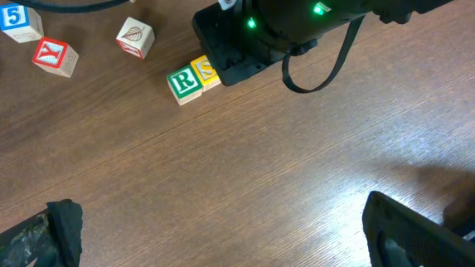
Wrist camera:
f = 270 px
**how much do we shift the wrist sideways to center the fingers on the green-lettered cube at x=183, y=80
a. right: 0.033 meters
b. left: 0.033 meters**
b

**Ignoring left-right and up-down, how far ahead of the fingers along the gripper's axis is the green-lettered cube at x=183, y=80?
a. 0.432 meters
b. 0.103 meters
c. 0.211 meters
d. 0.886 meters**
c

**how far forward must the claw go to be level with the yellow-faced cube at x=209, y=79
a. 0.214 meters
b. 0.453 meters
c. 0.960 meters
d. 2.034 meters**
a

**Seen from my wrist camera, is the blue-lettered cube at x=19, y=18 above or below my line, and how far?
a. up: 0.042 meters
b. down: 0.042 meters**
a

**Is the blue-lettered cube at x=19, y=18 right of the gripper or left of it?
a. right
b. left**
b

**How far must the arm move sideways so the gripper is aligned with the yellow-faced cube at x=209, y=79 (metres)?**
Left: 0.005 meters

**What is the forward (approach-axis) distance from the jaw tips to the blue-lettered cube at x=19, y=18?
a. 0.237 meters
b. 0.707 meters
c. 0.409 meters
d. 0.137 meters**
a

